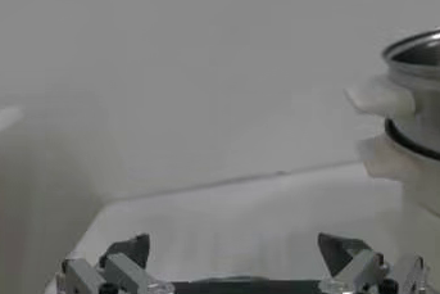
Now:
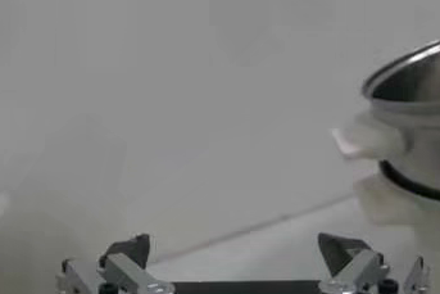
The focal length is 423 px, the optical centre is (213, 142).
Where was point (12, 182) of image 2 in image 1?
[27, 96]
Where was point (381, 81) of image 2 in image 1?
[402, 50]
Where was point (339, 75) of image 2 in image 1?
[358, 44]
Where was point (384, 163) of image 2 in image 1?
[389, 125]
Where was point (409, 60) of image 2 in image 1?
[431, 37]
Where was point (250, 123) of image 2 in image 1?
[265, 77]
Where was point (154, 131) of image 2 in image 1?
[172, 69]
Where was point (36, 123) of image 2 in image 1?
[59, 42]
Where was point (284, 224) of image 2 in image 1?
[279, 177]
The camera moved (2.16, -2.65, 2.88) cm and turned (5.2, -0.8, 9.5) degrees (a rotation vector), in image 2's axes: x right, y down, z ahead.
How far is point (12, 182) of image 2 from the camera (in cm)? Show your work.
In image 1: (27, 96)
Lens distortion: small
With the camera's turn undone = (27, 96) rotated by (-5.2, 0.8, -9.5) degrees = (33, 165)
Shift in x = 33 - 12 = 21 px
Pixels from centre = 33 - 213 = -180 px
Depth = (focal length × move right - pixels from centre × move ahead) / shift = (423 × 2.16 - (-180) × 2.88) / 21 = (913.68 - (-518.4)) / 21 = 1432.08 / 21 = 68.2 cm
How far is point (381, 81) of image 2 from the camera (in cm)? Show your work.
In image 1: (402, 50)
Lens distortion: small
With the camera's turn undone = (402, 50) rotated by (-5.2, 0.8, -9.5) degrees = (391, 59)
Shift in y = 59 - 81 = -22 px
Pixels from centre = 59 - 142 = -83 px
Depth = (focal length × move down - pixels from centre × move ahead) / shift = (423 × (-2.65) - (-83) × 2.88) / (-22) = (-1120.95 - (-239.04)) / (-22) = -881.91 / (-22) = 40.1 cm
